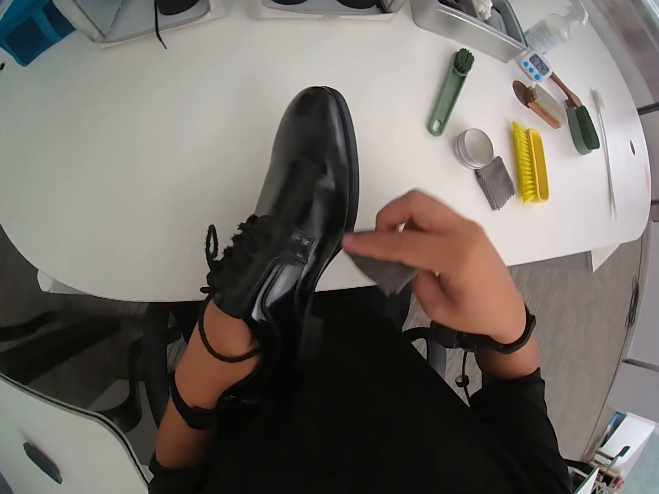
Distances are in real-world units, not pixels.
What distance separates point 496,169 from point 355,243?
297 mm

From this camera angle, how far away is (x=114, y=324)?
83.4 centimetres

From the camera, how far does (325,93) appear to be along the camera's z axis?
20.5 centimetres

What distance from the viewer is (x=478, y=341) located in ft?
0.760

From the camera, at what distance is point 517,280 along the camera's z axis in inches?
46.27

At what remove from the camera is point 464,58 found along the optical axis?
331 mm

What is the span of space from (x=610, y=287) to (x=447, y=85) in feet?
8.061

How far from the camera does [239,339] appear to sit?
205 mm

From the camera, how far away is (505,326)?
18.8 centimetres

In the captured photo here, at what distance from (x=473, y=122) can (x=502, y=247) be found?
19.6 centimetres

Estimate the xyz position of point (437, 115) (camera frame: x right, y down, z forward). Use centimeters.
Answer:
(14.9, -18.5, 34.1)

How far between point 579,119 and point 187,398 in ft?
2.685

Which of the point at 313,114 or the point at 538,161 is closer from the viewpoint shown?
the point at 313,114

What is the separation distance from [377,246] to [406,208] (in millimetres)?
33

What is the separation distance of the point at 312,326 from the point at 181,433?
20.2cm

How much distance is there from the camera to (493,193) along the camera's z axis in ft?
1.168

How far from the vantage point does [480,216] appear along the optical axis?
357 mm

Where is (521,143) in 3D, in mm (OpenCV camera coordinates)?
(311, -171, 355)

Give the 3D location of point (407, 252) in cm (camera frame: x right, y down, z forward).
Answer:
(5.0, 0.4, 17.7)
